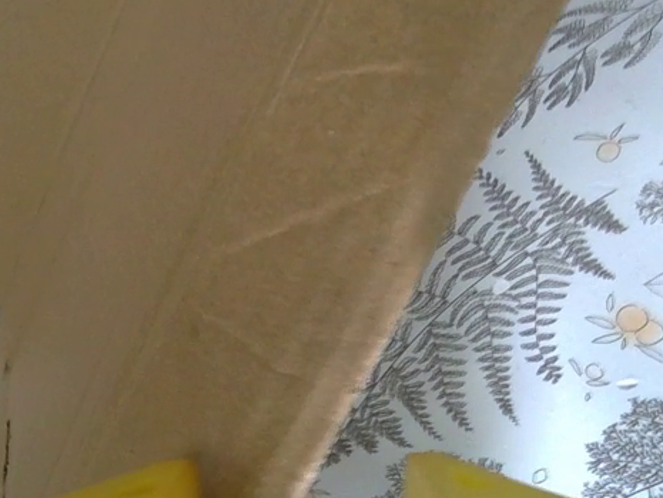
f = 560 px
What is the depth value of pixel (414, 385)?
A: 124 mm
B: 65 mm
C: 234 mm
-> C
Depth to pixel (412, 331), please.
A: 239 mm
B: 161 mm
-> A
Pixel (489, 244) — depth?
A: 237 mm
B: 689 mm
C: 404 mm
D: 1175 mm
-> A
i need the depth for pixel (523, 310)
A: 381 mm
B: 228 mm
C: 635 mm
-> B
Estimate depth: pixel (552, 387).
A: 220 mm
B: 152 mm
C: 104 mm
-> A
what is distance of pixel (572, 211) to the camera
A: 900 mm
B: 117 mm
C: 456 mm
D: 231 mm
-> D
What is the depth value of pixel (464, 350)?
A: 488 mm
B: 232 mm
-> B
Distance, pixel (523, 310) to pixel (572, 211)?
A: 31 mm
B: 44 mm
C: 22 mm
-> B
